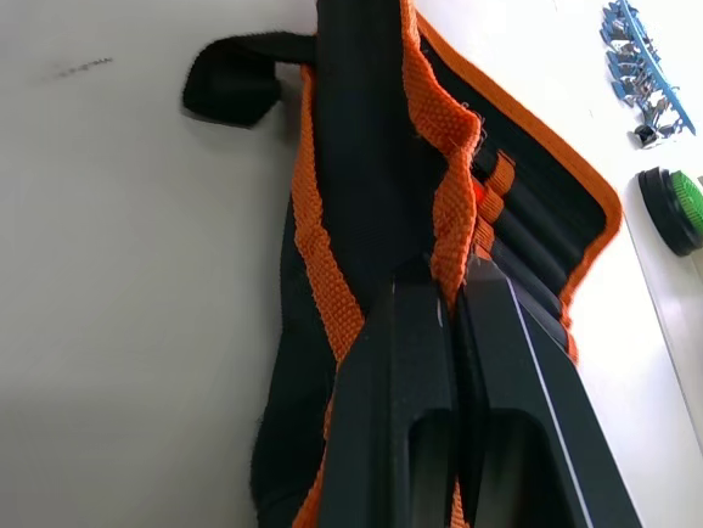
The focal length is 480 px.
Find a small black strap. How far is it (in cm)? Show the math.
Position in the image: (231, 89)
Edge pixels: (249, 35), (249, 125)
Apparent span = 125 − 35 = 90 px
Physical span ≈ 2.5 cm
Depth = focal length × physical span / apparent span = 480 × 2.5 / 90 = 13.3 cm
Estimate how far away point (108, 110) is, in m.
0.10
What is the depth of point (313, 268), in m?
0.11
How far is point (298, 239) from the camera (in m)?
0.12
